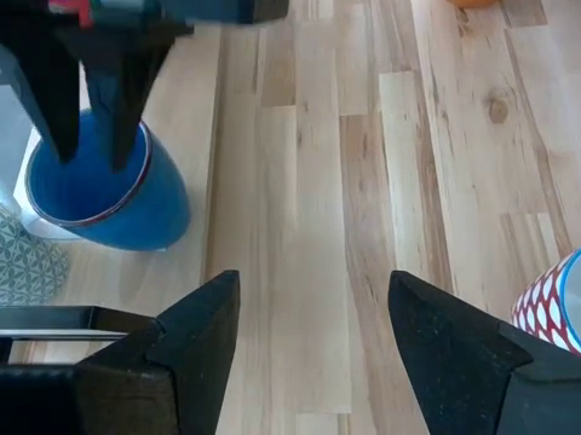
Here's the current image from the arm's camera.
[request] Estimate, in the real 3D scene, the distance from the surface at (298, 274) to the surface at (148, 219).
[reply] 14.6cm
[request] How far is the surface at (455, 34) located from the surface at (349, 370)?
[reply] 36.4cm
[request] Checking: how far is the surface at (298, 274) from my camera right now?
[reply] 35.1cm
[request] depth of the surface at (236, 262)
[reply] 36.4cm
